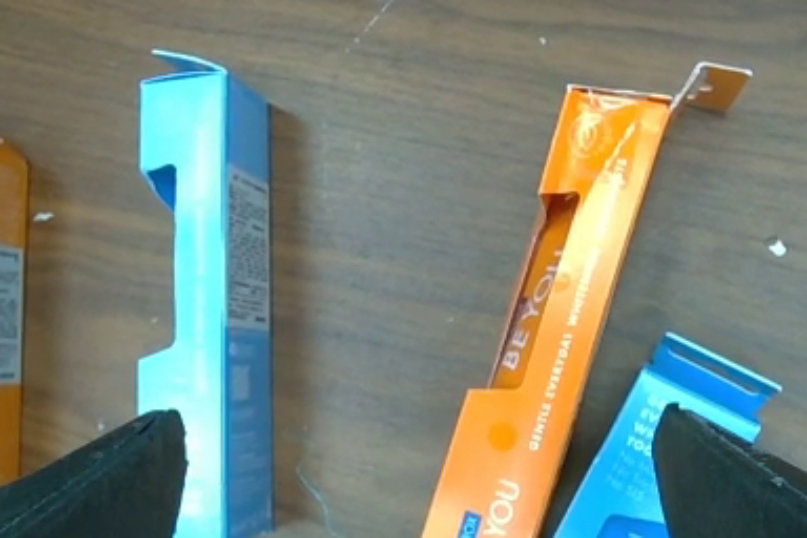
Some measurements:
To come in line with the gripper, should the orange carton at (513,431) be moved right or left in this photo?
Options: left | right
Answer:
left
Is it more than 37 centimeters in a straight line from the gripper's fingertips to the light blue carton at (204,125)?
Options: No | Yes
Answer:
No
If someone slid the light blue carton at (204,125) over to the orange carton at (513,431), would it travel up or down in the frame?
Options: down | up
Answer:
down
